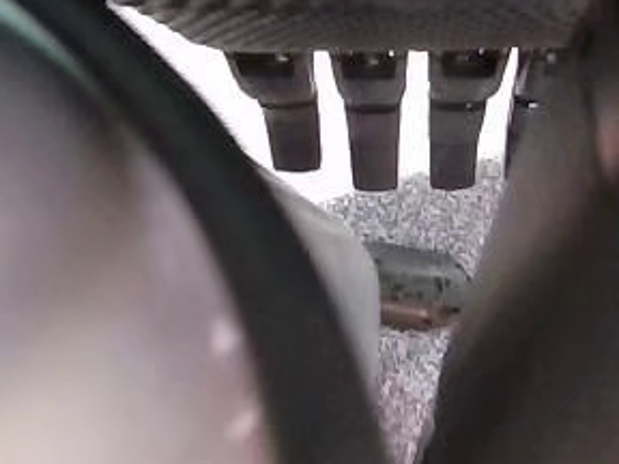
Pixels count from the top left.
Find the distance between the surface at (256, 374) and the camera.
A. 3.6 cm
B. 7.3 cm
B
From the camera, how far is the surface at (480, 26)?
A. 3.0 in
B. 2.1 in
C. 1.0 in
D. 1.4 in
A
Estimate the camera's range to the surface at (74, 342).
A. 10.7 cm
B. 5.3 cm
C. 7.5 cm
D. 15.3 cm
C
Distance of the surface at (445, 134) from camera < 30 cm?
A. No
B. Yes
B
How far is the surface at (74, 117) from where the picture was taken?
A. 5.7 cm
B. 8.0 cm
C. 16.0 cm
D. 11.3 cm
B
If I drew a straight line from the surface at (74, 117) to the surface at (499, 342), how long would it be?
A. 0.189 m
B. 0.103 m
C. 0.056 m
C
